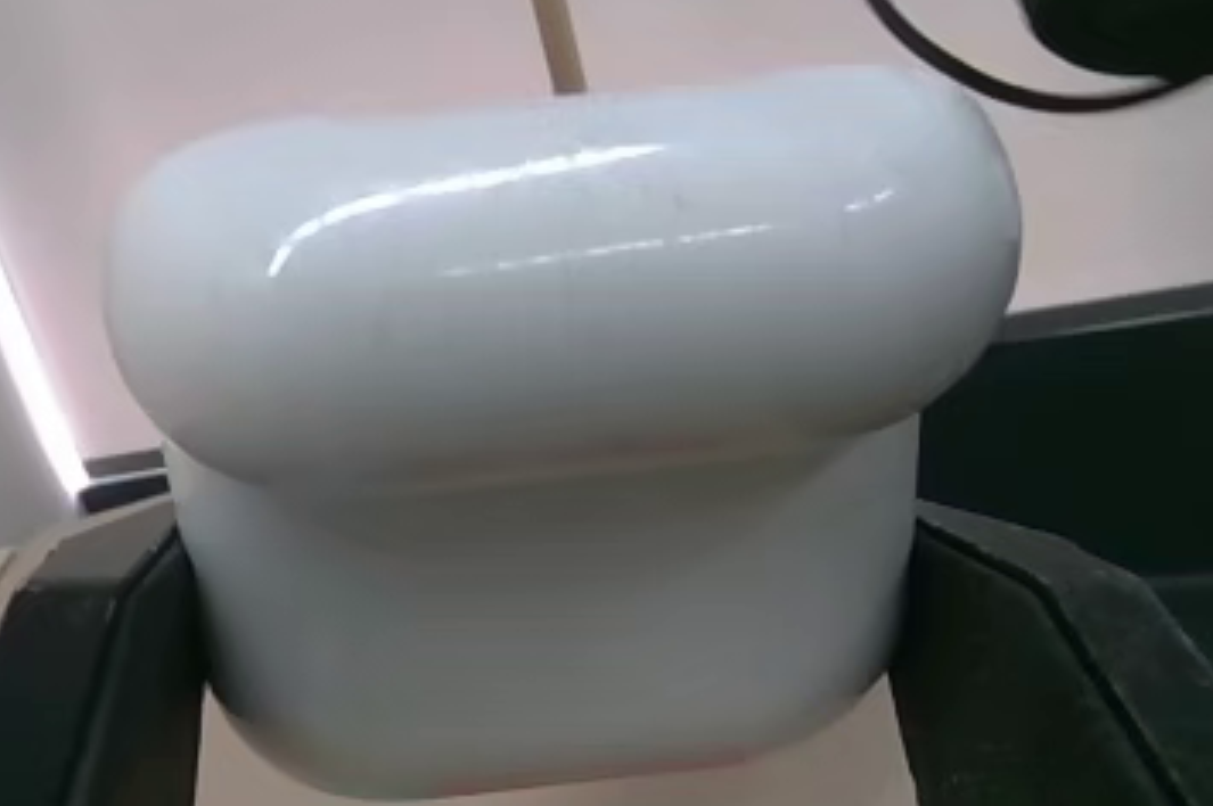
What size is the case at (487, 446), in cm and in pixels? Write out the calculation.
True size ~ 4.4 cm
Endpoints: (171, 477), (923, 404)
Apparent size = sqrt((923 - 171)**2 + (477 - 404)**2) = 756 px
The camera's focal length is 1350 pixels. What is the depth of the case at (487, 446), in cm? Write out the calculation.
Distance from the camera = focal length * true size / apparent size = 1350 * 4.4 / 756 = 7.9 cm
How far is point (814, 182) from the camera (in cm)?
7.0
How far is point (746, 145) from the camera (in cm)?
7.1
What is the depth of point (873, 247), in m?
0.069
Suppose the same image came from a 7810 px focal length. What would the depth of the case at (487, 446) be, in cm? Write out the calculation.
Distance from the camera = focal length * true size / apparent size = 7810 * 4.4 / 756 = 45.5 cm
